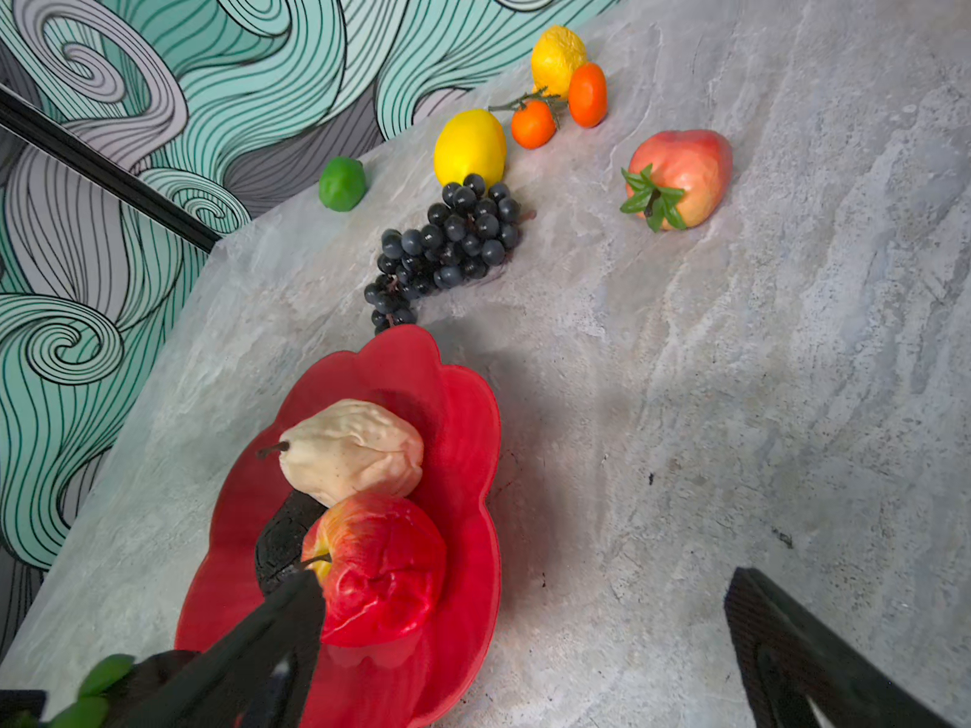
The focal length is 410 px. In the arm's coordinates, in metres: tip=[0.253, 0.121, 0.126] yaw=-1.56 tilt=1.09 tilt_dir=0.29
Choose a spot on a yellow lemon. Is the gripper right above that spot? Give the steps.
Yellow lemon: pixel (473, 140)
Spot straight below the gripper: (645, 615)
Offset right in the image ≈ -0.090 m
Offset up in the image ≈ 0.347 m
Image right, in the arm's axes = (cos(yaw), sin(yaw)) = (cos(-1.56), sin(-1.56)) = (0.011, -1.000)
Image up, in the arm's axes = (-sin(yaw), cos(yaw)) = (1.000, 0.011)
Move = offset right * image right + offset up * image up = -0.090 * (0.011, -1.000) + 0.347 * (1.000, 0.011) = (0.346, 0.094) m
Goal = tip + move = (0.253, 0.121) + (0.346, 0.094) = (0.599, 0.215) m
Length of the move = sqrt(0.346^2 + 0.094^2) = 0.359 m
Lined up (within 0.02 m)? 0.359 >= 0.02, so no
